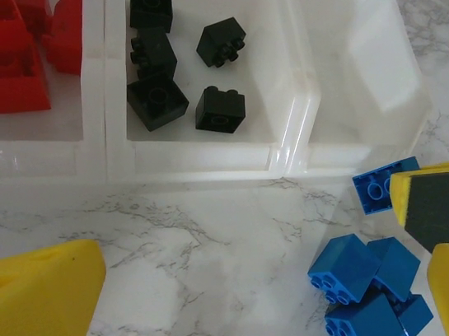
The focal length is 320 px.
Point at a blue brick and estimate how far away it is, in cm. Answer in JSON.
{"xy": [344, 268], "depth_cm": 23.3}
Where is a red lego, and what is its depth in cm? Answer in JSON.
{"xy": [63, 42], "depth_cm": 20.9}
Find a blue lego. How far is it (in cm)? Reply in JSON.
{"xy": [368, 324], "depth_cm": 22.5}
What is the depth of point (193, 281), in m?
0.221
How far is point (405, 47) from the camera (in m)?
0.279
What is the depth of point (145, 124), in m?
0.233
